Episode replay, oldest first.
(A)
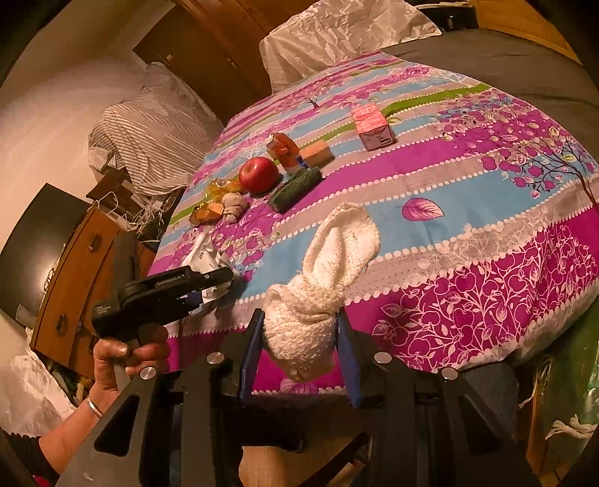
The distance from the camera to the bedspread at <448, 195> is 21.7 centimetres.
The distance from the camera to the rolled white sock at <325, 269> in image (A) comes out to 12.0 centimetres.
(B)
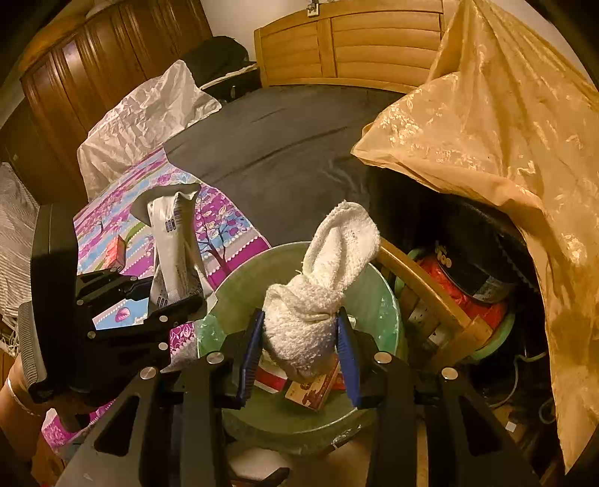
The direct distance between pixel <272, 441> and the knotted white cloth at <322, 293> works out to 20.3 centimetres.
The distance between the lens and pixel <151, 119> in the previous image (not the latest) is 132.1 centimetres.
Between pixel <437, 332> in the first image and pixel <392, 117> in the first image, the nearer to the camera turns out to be pixel <437, 332> in the first image.
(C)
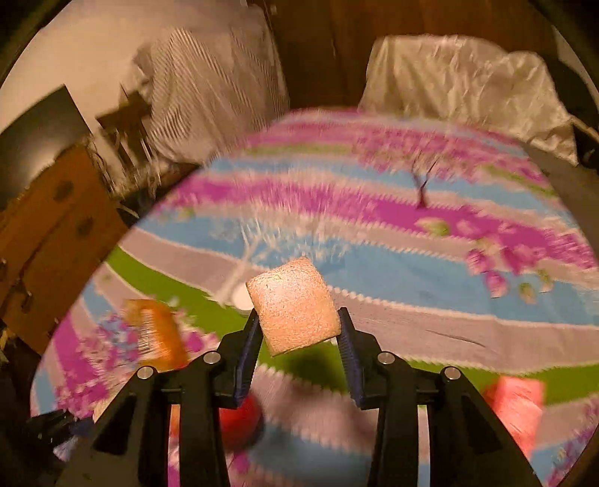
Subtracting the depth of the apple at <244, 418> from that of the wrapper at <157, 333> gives 6.4 centimetres.
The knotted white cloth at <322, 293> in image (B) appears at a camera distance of 11.5 centimetres.
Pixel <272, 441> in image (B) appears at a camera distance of 19.1 centimetres.
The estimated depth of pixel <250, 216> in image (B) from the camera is 46.9 centimetres.
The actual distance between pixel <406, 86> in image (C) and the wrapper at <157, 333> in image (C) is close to 129.3 centimetres.
